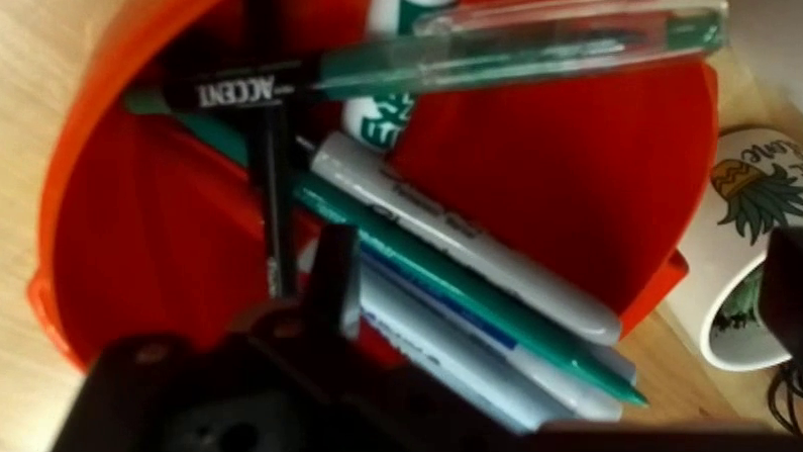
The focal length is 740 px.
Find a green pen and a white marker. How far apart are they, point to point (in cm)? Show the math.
Green pen: at (549, 341), depth ~ 16.7 cm
White marker: at (347, 164), depth ~ 17.0 cm
Difference across the image ~ 6.1 cm
Depth difference = 17.0 - 16.7 = 0.3 cm
Total distance = sqrt(difference across the image**2 + depth difference**2) = sqrt(6.1**2 + 0.3**2) = 6.1 cm
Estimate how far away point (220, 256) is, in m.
0.185
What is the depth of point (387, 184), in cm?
17.2
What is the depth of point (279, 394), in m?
0.106
